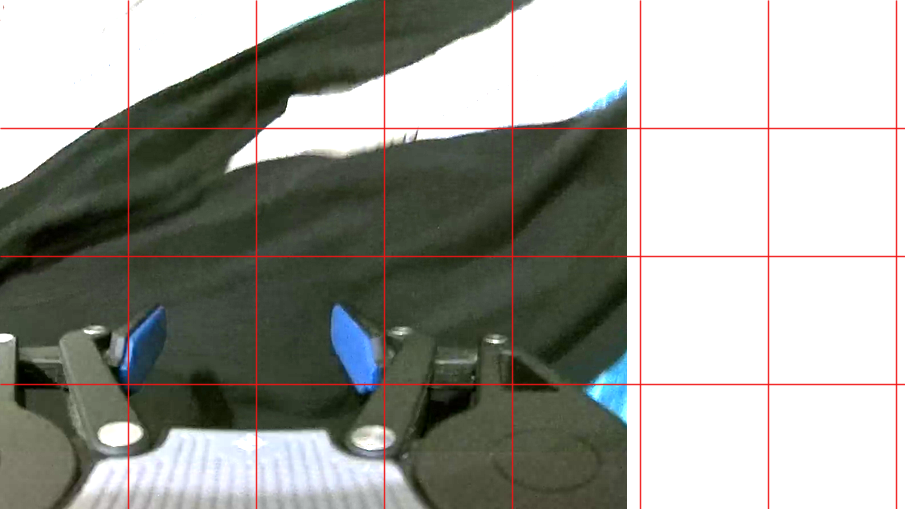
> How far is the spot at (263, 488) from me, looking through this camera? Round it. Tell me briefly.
About 5 cm.
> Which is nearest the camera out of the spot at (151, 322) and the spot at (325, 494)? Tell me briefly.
The spot at (325, 494), it seems.
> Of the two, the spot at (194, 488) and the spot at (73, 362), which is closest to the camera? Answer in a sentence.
The spot at (194, 488) is in front.
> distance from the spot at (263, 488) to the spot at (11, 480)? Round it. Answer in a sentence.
That's roughly 4 cm.
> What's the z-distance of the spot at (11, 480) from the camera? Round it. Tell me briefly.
Depth: 4 cm.
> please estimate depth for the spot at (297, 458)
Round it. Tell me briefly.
Estimated at 6 cm.
